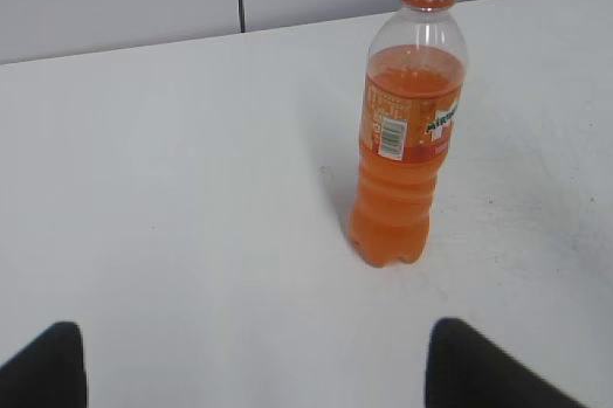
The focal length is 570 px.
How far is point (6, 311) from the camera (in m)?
0.45
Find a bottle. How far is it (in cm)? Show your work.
Location: (418, 60)
Endpoints: (364, 99), (454, 117)
Apparent span = √((454 - 364)² + (117 - 99)²) = 92 px
Physical span ≈ 5.7 cm
Distance from the camera = focal length × physical span / apparent span = 570 × 5.7 / 92 = 35.3 cm
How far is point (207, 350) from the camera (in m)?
0.41
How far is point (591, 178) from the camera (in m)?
0.50
